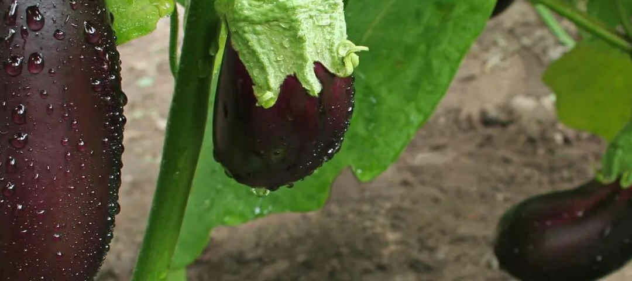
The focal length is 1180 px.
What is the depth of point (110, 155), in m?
0.45
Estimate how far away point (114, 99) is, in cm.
44.4
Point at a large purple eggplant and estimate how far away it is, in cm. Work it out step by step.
Pixel: (277, 126)
Edge pixels: (213, 133), (350, 117)
Size in pixels = sqrt((350 - 213)^2 + (133 - 117)^2) = 138 px
True size ≈ 5.5 cm
Distance = focal length * true size / size in pixels = 1180 * 5.5 / 138 = 47.0 cm
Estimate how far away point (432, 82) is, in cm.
62.2
